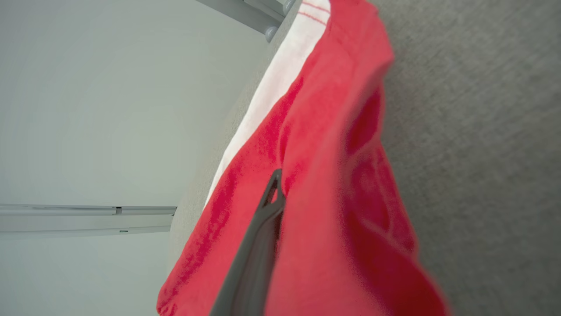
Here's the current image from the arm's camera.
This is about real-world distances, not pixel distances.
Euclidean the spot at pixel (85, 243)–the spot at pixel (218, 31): 105.4 centimetres
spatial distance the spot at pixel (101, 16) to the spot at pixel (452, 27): 57.2 centimetres
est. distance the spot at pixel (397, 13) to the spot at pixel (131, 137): 80.8 centimetres
